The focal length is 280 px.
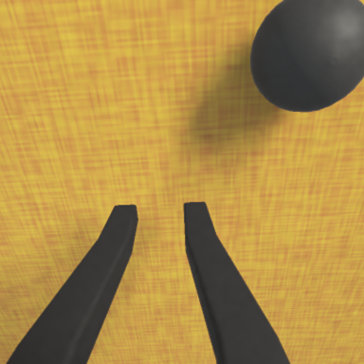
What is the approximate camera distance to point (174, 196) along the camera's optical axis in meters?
0.153

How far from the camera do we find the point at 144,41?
0.116m

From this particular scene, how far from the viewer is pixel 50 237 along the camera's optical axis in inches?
6.53

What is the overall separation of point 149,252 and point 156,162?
61mm

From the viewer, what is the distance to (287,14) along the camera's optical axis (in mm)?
86

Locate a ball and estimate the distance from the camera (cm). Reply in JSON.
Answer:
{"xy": [312, 52], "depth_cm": 8.3}

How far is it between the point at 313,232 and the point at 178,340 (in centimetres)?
13.0

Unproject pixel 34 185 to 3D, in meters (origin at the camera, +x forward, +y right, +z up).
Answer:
(0.149, -0.078, -0.002)

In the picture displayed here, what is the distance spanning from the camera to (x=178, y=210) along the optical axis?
0.157m

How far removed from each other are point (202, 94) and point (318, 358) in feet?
0.757

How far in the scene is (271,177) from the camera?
14.7cm

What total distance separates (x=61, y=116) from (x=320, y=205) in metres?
0.142

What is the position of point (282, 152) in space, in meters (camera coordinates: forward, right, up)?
(0.141, 0.050, 0.015)

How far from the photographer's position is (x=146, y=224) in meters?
0.162

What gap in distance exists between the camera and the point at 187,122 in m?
0.133
